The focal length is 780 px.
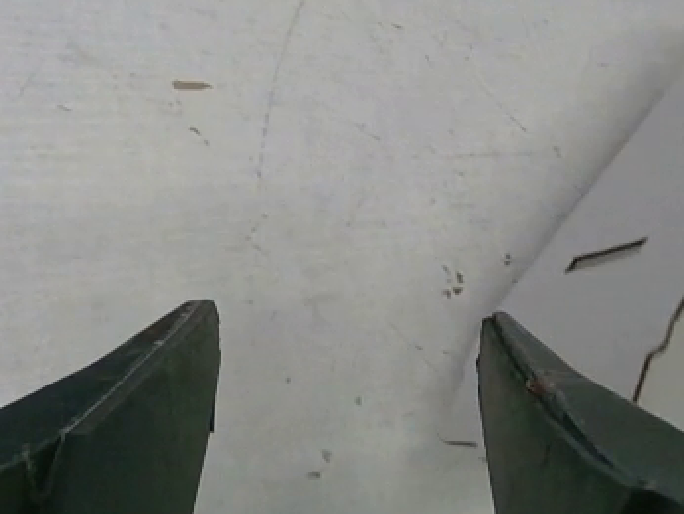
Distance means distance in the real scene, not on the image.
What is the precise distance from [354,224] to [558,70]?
12.8 centimetres

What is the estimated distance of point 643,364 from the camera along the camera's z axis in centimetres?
17.4

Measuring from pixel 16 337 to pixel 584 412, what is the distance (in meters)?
0.168

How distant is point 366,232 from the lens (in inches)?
10.39

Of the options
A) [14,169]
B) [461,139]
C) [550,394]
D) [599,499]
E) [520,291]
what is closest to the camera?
[599,499]

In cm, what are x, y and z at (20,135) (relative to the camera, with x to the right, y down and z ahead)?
(-9.6, -3.6, 23.4)

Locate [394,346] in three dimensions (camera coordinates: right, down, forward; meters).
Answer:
(0.017, 0.029, 0.252)

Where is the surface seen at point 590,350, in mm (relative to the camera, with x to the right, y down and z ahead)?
(63, 24, 194)

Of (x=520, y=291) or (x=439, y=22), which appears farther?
(x=439, y=22)

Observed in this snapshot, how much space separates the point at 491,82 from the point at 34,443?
0.261 meters

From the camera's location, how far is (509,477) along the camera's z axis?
0.116 meters

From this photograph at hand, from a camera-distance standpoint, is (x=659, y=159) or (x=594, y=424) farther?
(x=659, y=159)

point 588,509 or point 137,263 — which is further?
point 137,263

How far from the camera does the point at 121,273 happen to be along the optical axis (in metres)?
0.230

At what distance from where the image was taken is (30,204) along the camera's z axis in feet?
0.747

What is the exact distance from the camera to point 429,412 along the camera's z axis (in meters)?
0.248

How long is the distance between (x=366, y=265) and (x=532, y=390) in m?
0.161

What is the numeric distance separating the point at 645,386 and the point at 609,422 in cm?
9.5

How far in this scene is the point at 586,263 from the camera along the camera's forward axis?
0.228 meters

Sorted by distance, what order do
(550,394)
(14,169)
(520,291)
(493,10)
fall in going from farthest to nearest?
(493,10) → (520,291) → (14,169) → (550,394)

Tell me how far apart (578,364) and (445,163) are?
0.112 metres

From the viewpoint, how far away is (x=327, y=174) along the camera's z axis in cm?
26.7

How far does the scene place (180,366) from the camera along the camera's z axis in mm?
126
